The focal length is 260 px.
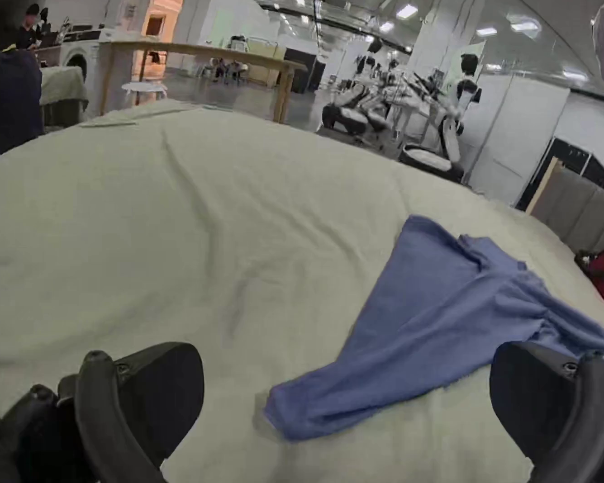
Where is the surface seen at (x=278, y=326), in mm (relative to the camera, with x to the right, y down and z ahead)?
(-25, 81, 239)

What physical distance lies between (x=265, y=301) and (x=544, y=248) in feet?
3.29

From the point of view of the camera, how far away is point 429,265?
14.88 inches

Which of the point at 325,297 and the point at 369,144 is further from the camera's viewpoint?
the point at 369,144

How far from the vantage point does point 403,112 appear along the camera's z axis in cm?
385.7

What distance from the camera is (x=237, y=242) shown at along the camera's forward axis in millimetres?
326

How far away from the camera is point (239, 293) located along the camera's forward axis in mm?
261

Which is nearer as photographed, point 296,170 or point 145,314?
point 145,314

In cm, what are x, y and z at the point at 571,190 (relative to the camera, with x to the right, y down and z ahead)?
(130.4, -22.6, 75.2)

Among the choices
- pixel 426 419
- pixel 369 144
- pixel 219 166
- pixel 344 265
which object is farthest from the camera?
pixel 369 144

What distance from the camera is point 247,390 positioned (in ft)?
0.60

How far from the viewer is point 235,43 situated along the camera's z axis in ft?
15.24

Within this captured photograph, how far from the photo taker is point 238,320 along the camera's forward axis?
0.768 feet

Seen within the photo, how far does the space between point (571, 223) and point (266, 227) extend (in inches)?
53.43

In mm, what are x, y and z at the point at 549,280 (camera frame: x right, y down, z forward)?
(640, 124, 457)

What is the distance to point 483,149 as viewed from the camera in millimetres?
2734

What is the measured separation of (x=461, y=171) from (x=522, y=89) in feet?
5.12

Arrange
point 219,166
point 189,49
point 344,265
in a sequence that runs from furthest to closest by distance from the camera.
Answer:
point 189,49 > point 219,166 > point 344,265

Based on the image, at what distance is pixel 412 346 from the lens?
0.781 ft

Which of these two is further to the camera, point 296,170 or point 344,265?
point 296,170

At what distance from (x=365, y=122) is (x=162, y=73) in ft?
18.25

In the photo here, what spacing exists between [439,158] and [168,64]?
6.92m

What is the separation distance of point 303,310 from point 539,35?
376.48 inches
